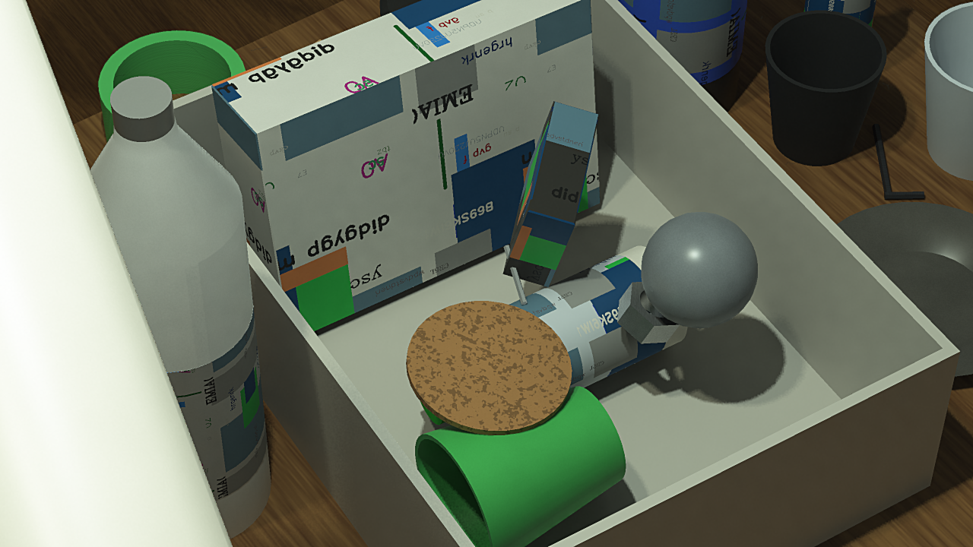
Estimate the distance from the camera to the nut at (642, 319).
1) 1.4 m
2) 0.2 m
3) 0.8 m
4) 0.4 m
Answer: 1) 1.4 m
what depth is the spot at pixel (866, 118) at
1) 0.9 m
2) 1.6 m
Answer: 2) 1.6 m
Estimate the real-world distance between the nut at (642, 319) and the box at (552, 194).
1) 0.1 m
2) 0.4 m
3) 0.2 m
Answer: 1) 0.1 m
